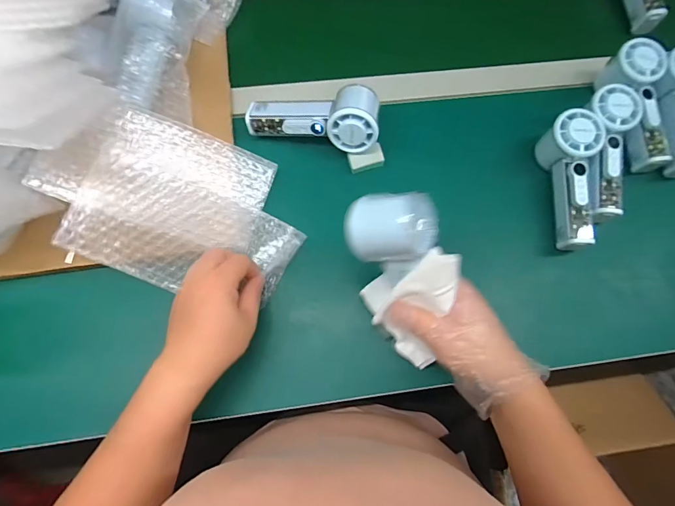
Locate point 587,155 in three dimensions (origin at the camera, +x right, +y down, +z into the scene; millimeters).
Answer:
(297, -108, 388)

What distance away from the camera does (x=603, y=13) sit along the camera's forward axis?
0.538 m

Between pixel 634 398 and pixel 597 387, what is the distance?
0.115 metres

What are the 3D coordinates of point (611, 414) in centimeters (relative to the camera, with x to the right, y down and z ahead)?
(74.6, 41.4, 89.0)

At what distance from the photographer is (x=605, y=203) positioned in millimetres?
394

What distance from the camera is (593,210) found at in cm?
39.3

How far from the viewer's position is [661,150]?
1.342ft

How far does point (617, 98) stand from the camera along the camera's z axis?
1.305ft

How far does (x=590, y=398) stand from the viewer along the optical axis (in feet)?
3.134

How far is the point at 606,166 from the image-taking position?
1.290ft

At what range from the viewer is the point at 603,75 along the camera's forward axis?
1.446 feet

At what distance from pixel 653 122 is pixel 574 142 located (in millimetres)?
111

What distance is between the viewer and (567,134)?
391 millimetres

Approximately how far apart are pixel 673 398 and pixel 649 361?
81 mm

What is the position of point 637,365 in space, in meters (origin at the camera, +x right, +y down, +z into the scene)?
(0.726, 0.257, 0.788)

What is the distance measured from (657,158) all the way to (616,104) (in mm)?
85
